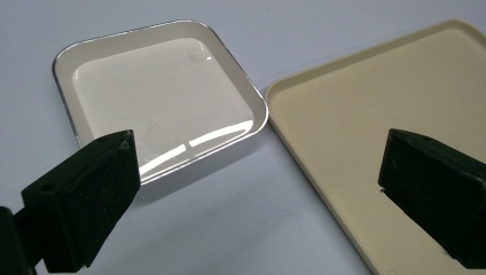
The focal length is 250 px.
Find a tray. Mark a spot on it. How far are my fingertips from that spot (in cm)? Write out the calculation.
Where the fingertips would meet: pixel (265, 142), depth ≈ 11.2 cm
Tray: pixel (154, 80), depth ≈ 23.4 cm
Forward = object depth − fingertip depth = 23.4 − 11.2 = 12.2 cm
Right of the fingertips ≈ -9.4 cm
Down from the fingertips ≈ -5.6 cm
Distance = √(forward² + right² + down²) = √(12.2² + (-9.4)² + (-5.6)²) = 16.4 cm
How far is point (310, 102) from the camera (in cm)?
25.4
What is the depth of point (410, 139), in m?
0.083
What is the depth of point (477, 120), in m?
0.289
